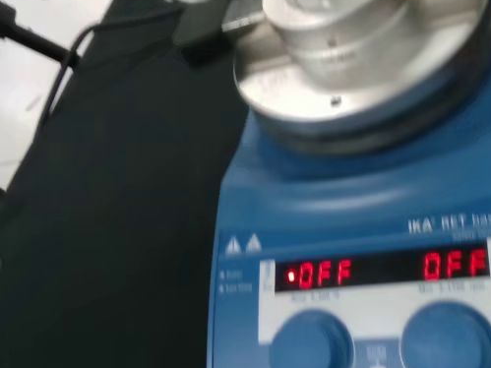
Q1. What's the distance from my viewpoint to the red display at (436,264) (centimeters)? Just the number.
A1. 26.7

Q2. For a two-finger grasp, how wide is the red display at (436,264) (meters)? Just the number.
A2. 0.013

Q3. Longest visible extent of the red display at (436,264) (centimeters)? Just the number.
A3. 10.3

